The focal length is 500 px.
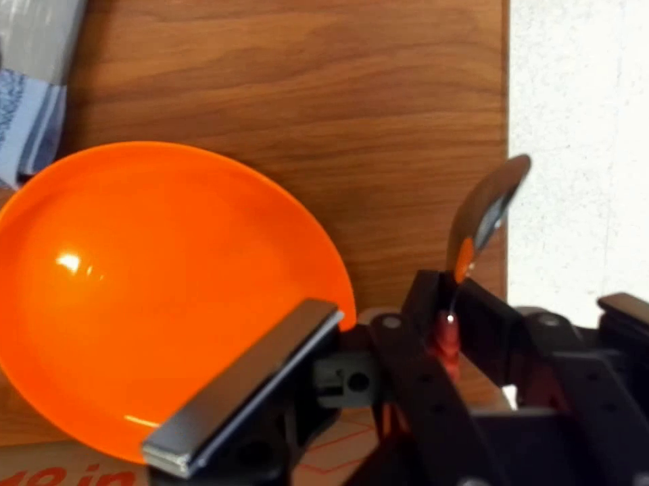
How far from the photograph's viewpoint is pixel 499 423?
0.294 ft

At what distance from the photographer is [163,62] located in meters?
0.230

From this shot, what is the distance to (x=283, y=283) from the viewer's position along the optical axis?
0.261m

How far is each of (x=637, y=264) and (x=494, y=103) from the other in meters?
1.041

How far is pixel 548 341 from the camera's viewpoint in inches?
4.36

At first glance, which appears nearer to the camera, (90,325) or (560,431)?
(560,431)

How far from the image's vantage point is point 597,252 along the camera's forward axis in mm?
1049

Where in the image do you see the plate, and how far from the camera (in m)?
(163,290), 0.268 m

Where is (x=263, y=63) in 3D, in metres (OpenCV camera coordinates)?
(-0.027, -0.081, 0.227)

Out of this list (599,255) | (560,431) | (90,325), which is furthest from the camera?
(599,255)

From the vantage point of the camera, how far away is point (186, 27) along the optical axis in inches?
8.81

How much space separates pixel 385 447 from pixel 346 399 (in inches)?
1.12

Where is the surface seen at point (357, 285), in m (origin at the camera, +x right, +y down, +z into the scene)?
(0.018, 0.023, 0.264)

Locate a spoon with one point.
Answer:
(486, 206)

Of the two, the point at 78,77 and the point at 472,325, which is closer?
the point at 472,325

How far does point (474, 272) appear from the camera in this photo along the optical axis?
0.862 feet

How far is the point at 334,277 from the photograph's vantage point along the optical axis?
0.803 feet

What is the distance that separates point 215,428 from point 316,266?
0.165 meters

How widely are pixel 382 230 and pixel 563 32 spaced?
0.871 m
